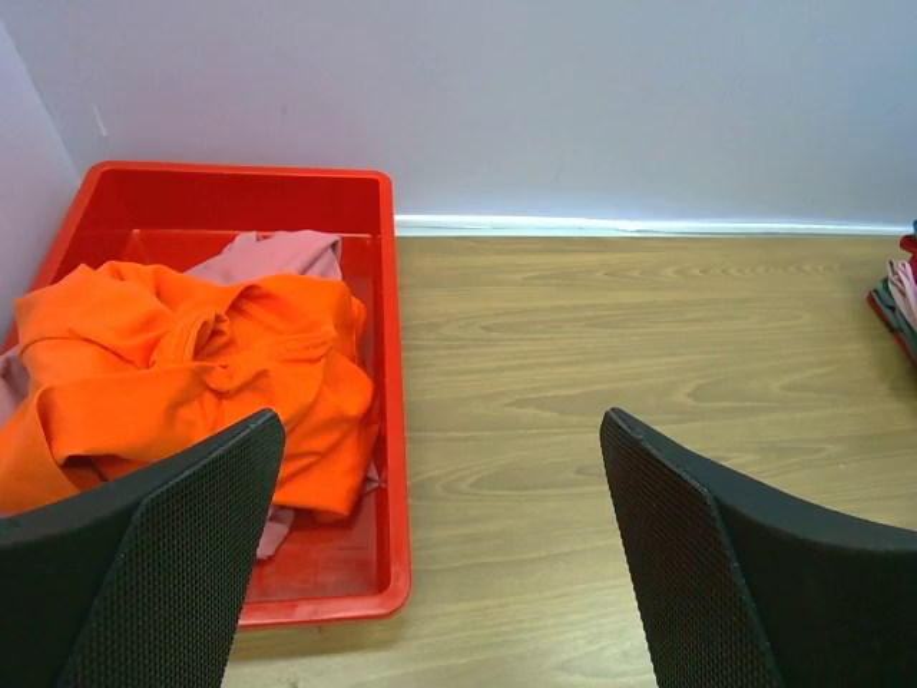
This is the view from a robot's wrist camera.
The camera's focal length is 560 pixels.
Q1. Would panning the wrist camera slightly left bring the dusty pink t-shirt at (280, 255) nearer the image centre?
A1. yes

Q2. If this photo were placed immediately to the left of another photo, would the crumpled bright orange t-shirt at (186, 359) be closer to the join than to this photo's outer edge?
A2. no

